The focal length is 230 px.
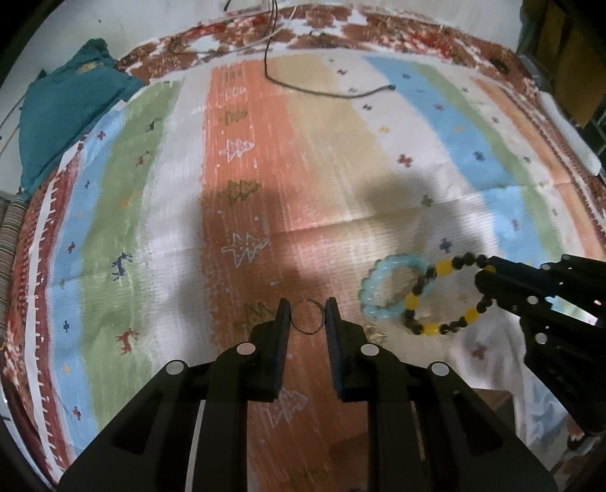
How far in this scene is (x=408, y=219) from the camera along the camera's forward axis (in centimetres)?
21.6

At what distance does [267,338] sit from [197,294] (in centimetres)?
12.3

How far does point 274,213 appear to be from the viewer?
21.5 cm

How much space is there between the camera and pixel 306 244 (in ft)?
0.668

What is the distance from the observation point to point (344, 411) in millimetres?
150

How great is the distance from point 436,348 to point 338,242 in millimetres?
133

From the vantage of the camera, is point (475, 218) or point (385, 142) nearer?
point (475, 218)

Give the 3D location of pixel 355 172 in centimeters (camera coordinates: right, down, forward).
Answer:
(5.2, -8.3, 23.7)

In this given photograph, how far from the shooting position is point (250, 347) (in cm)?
7.9

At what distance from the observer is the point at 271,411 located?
0.482 feet

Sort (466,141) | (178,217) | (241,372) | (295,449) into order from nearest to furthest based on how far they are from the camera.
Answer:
(241,372) → (295,449) → (178,217) → (466,141)

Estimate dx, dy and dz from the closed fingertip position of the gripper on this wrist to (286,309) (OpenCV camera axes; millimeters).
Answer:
(-10, -6, -20)

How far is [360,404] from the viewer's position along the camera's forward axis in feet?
0.501

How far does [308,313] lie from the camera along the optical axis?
0.181 m

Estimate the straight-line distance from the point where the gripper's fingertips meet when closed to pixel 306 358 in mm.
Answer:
61

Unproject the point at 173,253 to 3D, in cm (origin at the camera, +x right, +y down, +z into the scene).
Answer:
(-12.7, 0.3, 19.5)

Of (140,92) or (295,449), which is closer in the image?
(295,449)

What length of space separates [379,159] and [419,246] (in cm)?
11.1

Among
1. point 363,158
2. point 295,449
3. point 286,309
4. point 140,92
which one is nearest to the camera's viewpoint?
point 286,309

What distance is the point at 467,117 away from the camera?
0.301 metres

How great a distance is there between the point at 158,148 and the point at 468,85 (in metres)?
0.689

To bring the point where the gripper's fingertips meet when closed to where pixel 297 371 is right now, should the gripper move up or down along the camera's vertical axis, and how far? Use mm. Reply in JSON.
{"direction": "down", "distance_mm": 59}

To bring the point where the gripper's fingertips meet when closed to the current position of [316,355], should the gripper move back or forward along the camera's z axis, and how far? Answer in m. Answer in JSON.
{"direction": "forward", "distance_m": 0.037}

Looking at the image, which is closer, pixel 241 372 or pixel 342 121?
pixel 241 372

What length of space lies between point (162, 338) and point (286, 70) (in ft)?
1.427

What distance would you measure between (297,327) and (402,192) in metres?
0.172

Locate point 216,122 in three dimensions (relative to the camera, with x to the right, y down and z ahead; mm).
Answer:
(-124, -174, 266)
